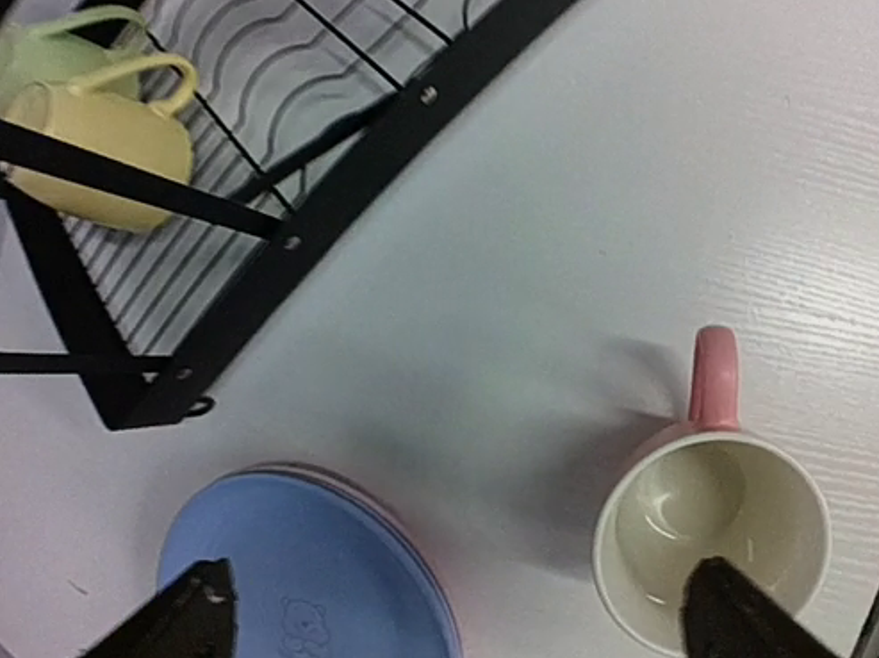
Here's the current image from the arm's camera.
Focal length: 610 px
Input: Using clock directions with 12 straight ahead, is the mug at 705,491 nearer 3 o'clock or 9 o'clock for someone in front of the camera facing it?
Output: 9 o'clock
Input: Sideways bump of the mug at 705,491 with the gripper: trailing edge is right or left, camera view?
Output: Left
